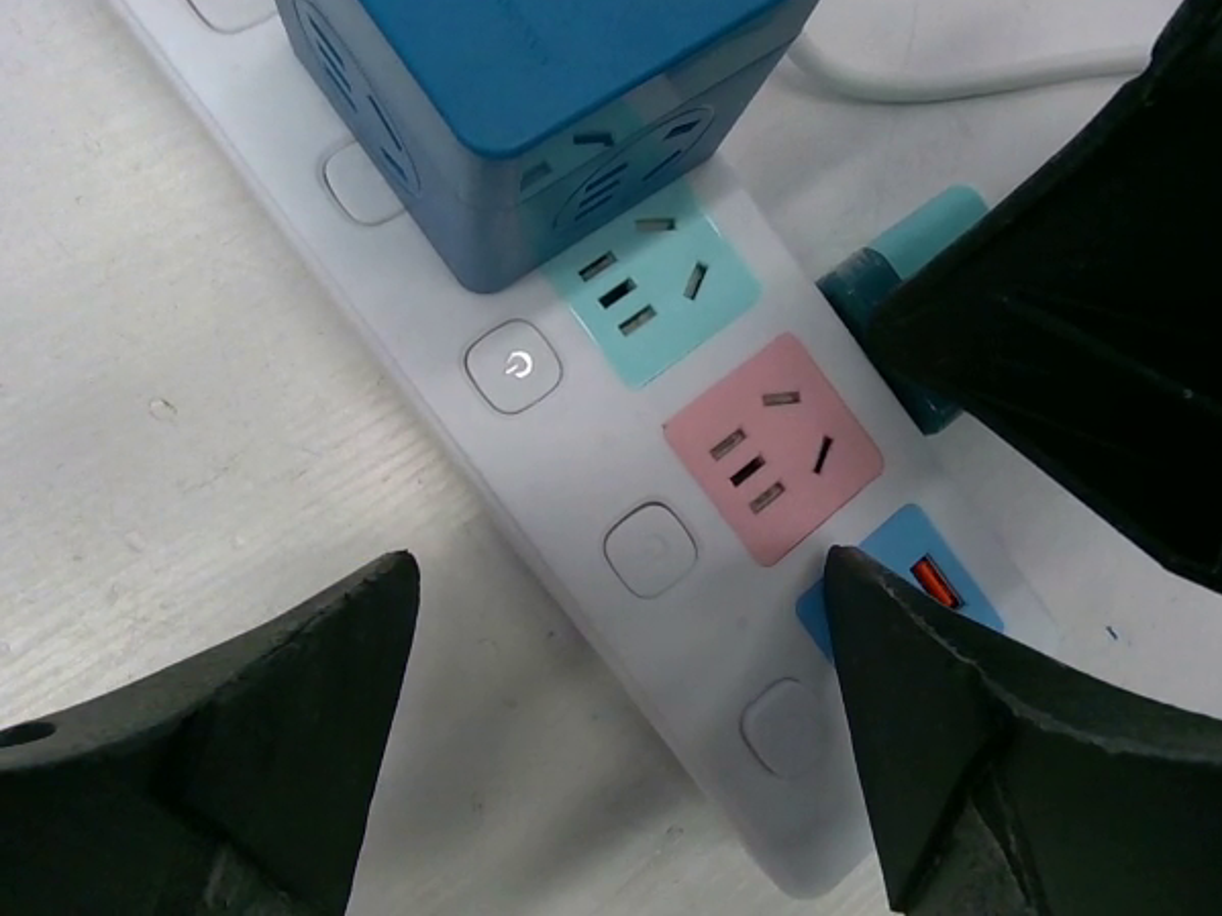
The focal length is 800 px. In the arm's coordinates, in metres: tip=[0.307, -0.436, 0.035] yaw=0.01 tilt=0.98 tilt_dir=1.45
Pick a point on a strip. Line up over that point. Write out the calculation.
Strip: pixel (582, 458)
Spot straight below the gripper: (622, 564)
Error right in the picture ≈ -0.008 m
Error up in the picture ≈ 0.019 m
Picture right, in the arm's axes = (cos(yaw), sin(yaw)) = (cos(0.01), sin(0.01)) = (1.000, 0.010)
Picture up, in the arm's axes = (-sin(yaw), cos(yaw)) = (-0.010, 1.000)
Move = error right × picture right + error up × picture up = -0.008 × (1.000, 0.010) + 0.019 × (-0.010, 1.000) = (-0.008, 0.019) m
New position = tip + move = (0.307, -0.436) + (-0.008, 0.019) = (0.299, -0.417) m
Distance to move = √((-0.008)² + 0.019²) = 0.021 m
Lined up already (within 0.02 m)? 0.021 ≥ 0.02, so no
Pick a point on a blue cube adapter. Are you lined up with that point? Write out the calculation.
Blue cube adapter: pixel (551, 80)
Spot straight below the gripper: (622, 564)
Error right in the picture ≈ -0.018 m
Error up in the picture ≈ 0.055 m
Picture right, in the arm's axes = (cos(yaw), sin(yaw)) = (cos(0.01), sin(0.01)) = (1.000, 0.010)
Picture up, in the arm's axes = (-sin(yaw), cos(yaw)) = (-0.010, 1.000)
Move = error right × picture right + error up × picture up = -0.018 × (1.000, 0.010) + 0.055 × (-0.010, 1.000) = (-0.019, 0.055) m
New position = tip + move = (0.307, -0.436) + (-0.019, 0.055) = (0.288, -0.381) m
Distance to move = √((-0.019)² + 0.055²) = 0.058 m
Lined up (within 0.02 m)? 0.058 ≥ 0.02, so no
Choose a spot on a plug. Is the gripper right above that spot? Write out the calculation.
Plug: pixel (868, 280)
Spot straight below the gripper: (622, 564)
Error right in the picture ≈ 0.050 m
Error up in the picture ≈ 0.057 m
Picture right, in the arm's axes = (cos(yaw), sin(yaw)) = (cos(0.01), sin(0.01)) = (1.000, 0.010)
Picture up, in the arm's axes = (-sin(yaw), cos(yaw)) = (-0.010, 1.000)
Move = error right × picture right + error up × picture up = 0.050 × (1.000, 0.010) + 0.057 × (-0.010, 1.000) = (0.049, 0.058) m
New position = tip + move = (0.307, -0.436) + (0.049, 0.058) = (0.356, -0.378) m
Distance to move = √(0.049² + 0.058²) = 0.076 m
Lined up (within 0.02 m)? 0.076 ≥ 0.02, so no
